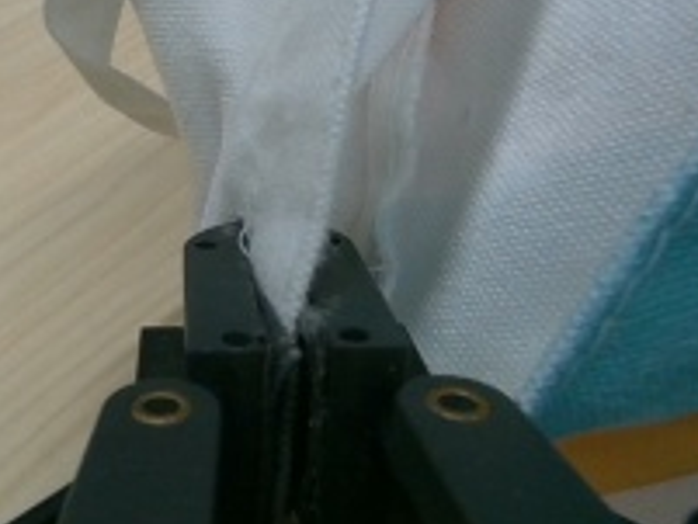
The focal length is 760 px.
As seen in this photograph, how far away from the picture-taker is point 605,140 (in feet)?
0.340

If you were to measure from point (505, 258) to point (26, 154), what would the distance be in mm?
210

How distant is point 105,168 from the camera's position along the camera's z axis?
261 mm

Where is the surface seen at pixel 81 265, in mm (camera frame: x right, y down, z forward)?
(-86, 1, 233)

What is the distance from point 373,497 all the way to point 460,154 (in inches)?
2.24

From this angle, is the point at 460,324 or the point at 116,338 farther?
the point at 116,338

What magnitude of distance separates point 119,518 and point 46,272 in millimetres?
193

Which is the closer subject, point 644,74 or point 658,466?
point 644,74

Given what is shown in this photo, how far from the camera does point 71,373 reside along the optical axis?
209mm

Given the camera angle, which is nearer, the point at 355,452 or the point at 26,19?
the point at 355,452

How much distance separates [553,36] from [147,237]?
0.547 ft

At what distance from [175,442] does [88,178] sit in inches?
8.35

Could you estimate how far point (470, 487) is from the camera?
64mm

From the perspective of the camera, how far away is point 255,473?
0.082 metres

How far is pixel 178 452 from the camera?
0.209 feet

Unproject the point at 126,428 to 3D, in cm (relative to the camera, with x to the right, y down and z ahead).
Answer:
(-2.0, 1.5, 6.6)

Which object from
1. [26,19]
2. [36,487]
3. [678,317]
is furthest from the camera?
[26,19]

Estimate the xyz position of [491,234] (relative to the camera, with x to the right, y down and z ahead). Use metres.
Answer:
(0.019, -0.004, 0.112)

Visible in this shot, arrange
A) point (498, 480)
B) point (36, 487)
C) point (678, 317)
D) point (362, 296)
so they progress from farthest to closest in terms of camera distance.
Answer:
point (36, 487) > point (678, 317) > point (362, 296) > point (498, 480)

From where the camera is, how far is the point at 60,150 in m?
0.265

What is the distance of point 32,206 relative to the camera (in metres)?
0.247

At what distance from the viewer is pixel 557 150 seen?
10.7 cm
